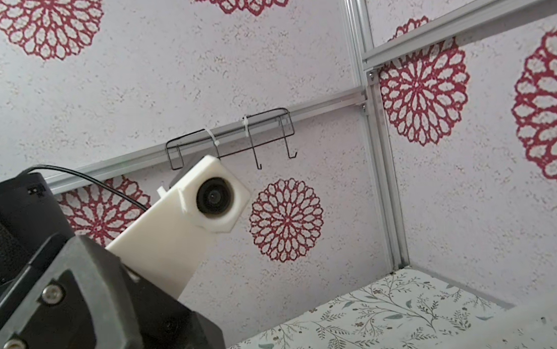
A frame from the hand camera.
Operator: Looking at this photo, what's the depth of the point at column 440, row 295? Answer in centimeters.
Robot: 62.6 centimeters
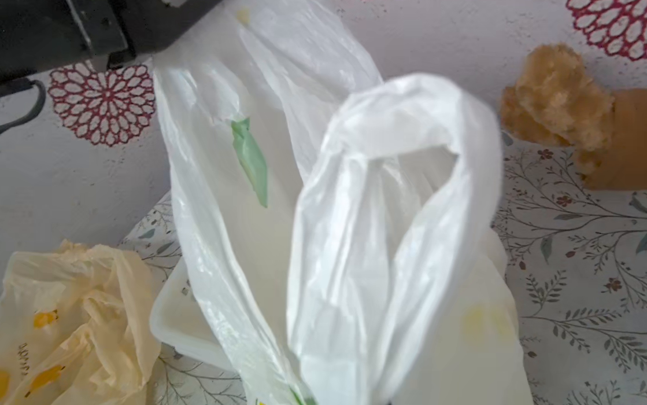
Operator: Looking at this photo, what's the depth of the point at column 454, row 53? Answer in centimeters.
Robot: 55.5 centimeters
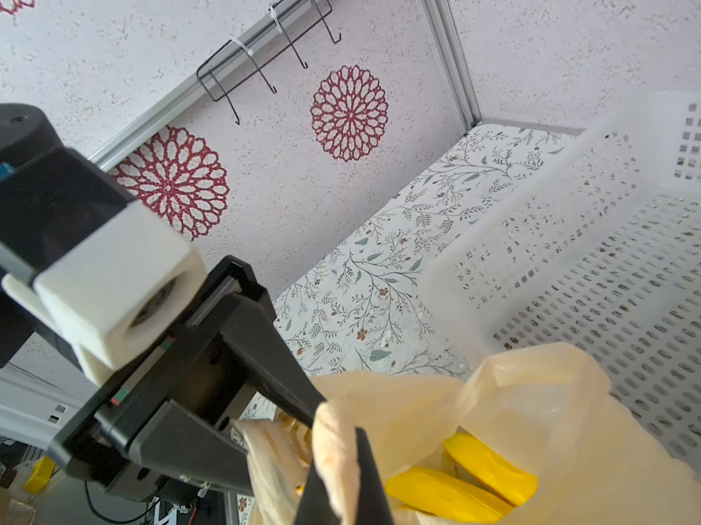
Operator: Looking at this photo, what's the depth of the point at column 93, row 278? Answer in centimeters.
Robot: 7.8 centimeters
